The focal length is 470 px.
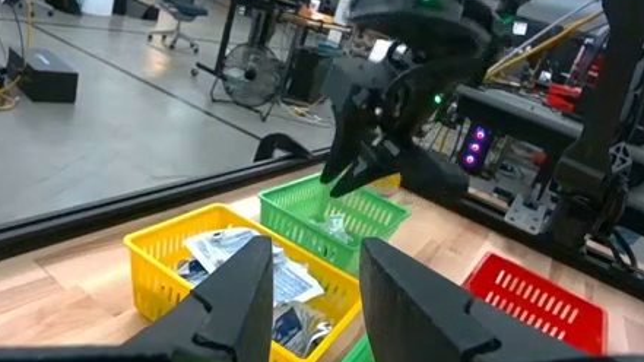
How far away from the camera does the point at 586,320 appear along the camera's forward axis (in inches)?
18.27

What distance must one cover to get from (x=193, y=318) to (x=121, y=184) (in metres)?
2.215

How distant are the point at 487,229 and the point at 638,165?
470 millimetres

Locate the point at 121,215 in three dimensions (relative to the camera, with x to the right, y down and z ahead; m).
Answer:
(-0.207, 0.035, 0.471)

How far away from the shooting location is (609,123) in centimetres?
63.3

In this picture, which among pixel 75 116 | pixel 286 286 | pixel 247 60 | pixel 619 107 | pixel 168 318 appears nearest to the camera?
pixel 168 318

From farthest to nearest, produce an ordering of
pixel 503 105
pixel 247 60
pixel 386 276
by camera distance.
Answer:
1. pixel 247 60
2. pixel 503 105
3. pixel 386 276

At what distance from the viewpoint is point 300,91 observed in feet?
13.820

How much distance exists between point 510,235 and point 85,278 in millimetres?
650

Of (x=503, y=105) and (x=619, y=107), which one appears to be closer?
(x=619, y=107)

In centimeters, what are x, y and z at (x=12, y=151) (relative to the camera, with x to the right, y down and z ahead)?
(-146.3, -14.1, 208.6)

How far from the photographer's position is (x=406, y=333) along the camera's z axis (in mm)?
80

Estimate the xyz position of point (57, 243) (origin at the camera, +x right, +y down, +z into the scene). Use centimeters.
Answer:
(-24.1, 5.7, 40.9)

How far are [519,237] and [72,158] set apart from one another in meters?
2.082

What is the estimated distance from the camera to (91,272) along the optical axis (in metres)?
0.383

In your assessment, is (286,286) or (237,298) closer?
(237,298)

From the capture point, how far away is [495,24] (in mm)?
402

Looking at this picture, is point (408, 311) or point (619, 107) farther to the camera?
point (619, 107)

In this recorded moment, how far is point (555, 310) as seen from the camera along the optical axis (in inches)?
19.00

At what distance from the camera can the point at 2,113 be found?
2429 millimetres

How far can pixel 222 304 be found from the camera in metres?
0.071

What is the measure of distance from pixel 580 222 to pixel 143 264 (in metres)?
0.658

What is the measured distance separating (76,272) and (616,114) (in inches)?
25.24
